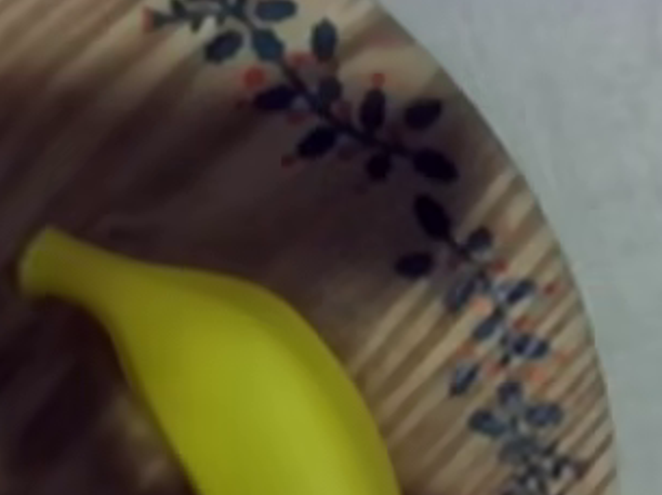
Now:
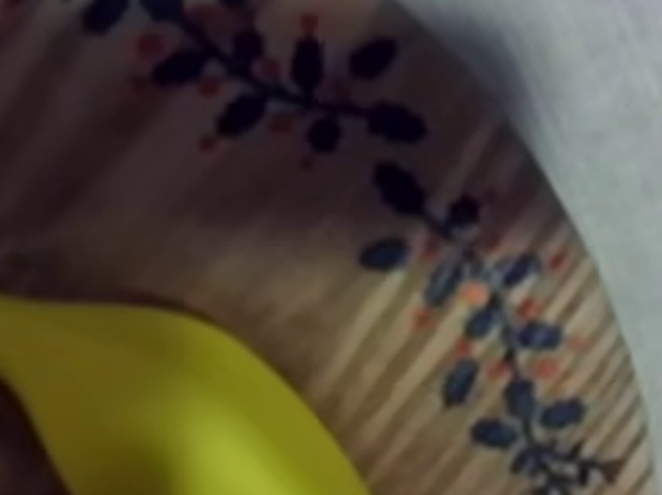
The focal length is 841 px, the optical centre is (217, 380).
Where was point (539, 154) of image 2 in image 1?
[544, 204]
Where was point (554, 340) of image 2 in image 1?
[542, 352]
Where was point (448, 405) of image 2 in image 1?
[453, 394]
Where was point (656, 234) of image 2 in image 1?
[633, 285]
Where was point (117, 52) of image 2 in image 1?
[228, 79]
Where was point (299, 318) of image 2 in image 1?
[342, 308]
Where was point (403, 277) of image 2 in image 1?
[427, 285]
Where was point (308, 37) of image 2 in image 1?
[376, 90]
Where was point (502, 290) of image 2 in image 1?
[505, 306]
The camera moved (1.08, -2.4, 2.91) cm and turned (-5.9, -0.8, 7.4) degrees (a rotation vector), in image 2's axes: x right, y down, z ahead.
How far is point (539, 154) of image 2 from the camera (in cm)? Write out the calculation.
Match in image 1: (544, 204)
Lens distortion: too large to triangulate
Depth by eye ≈ 13.2 cm
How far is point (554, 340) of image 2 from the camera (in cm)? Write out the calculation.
Match in image 1: (542, 352)
Lens distortion: too large to triangulate
Depth by eye ≈ 12.9 cm
